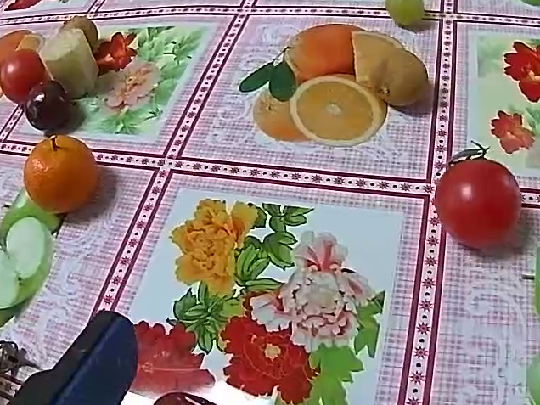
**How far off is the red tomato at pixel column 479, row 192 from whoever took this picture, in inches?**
7.2in

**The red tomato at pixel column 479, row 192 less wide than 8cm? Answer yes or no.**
yes

